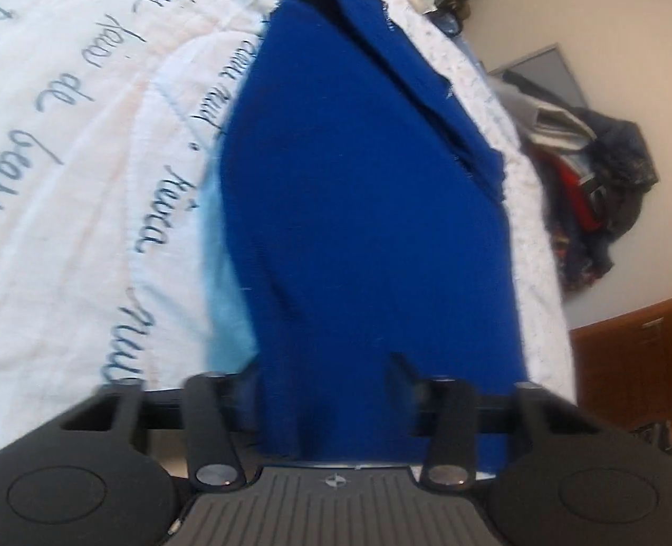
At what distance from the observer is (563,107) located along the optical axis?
5.402 feet

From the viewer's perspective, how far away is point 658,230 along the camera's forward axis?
169.6 centimetres

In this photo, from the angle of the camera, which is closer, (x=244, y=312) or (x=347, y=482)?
(x=347, y=482)

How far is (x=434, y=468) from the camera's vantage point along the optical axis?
6.3cm

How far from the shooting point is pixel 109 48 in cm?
14.0

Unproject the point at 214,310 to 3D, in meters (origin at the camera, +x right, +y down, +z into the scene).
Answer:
(-0.050, 0.016, 0.157)

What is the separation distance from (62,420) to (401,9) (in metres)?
0.765

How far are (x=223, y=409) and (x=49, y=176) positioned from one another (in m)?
0.103

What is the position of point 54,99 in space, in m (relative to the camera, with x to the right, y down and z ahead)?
(-0.112, -0.068, 0.115)

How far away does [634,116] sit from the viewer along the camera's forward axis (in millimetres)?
1721

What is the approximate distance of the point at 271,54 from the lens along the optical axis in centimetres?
23.8

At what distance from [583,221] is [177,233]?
6.702ft

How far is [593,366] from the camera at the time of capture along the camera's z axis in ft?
6.587

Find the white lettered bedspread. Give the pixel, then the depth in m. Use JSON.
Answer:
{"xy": [49, 126], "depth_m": 0.112}

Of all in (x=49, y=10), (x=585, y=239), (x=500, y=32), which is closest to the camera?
(x=49, y=10)

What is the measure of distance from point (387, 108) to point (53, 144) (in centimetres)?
29.6

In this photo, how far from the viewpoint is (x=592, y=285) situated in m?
1.962

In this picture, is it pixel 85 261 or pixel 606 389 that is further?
pixel 606 389

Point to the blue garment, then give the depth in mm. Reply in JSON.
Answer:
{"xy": [366, 211], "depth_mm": 258}
